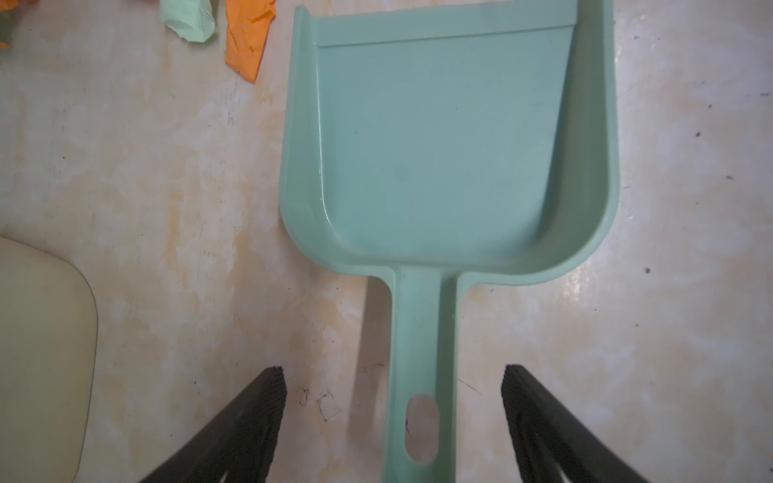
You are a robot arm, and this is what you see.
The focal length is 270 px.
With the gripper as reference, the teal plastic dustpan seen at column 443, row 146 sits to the right.
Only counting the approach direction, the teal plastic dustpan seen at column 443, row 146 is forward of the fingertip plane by 8.0 centimeters.
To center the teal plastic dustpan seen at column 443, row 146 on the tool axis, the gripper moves 2.9 centimeters right and 6.2 centimeters up.
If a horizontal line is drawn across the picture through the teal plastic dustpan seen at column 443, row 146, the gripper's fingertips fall below it.
